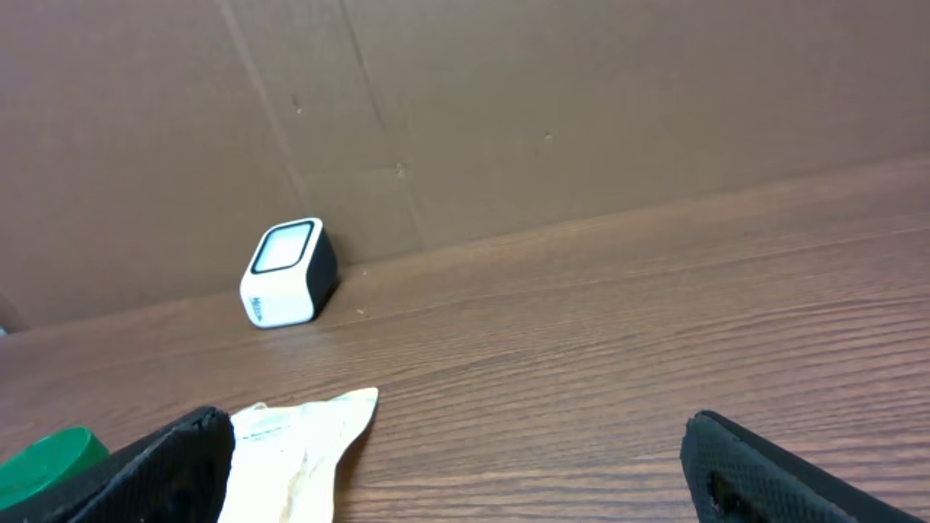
Input: Report fingertip-to-green-lidded jar range. Report lengths in millimeters. A rough figure will do. Don't use digits.
Output: Three hundred thirty-seven millimetres
